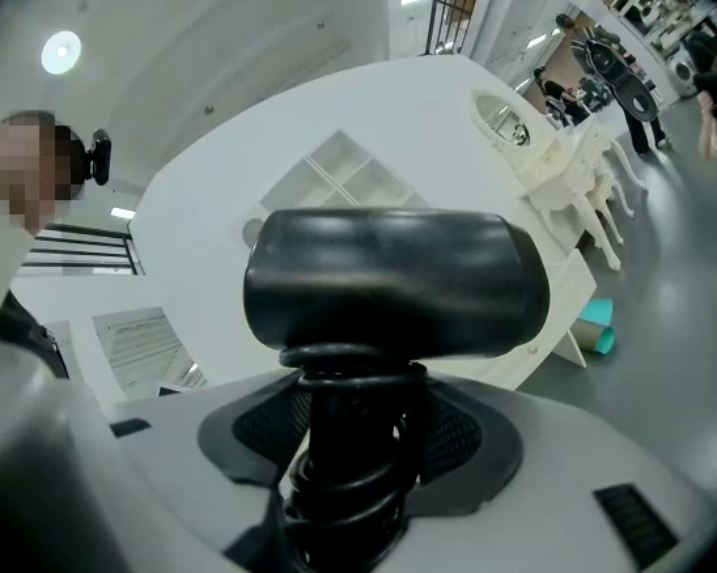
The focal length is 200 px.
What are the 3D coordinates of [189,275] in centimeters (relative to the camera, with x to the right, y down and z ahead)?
(-155.5, -7.4, 148.7)

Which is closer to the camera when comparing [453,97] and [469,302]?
[469,302]

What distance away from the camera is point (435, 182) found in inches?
47.02

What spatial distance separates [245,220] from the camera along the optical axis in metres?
1.10

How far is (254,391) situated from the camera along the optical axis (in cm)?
7.3

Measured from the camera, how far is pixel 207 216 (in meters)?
1.41

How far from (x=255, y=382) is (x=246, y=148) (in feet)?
6.45

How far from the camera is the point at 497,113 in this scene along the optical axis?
47.30 inches

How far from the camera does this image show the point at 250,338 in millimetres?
1444

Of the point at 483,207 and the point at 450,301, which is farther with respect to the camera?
the point at 483,207

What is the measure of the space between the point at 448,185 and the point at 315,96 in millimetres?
1356

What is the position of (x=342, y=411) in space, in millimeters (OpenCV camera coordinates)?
(-8, 63, 92)

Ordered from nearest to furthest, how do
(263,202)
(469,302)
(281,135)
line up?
(469,302)
(263,202)
(281,135)

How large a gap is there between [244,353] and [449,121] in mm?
2485

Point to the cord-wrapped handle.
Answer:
(348, 465)

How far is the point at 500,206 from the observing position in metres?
1.17

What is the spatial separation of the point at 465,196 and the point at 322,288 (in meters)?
1.47

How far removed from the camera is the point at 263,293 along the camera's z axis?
0.253 ft
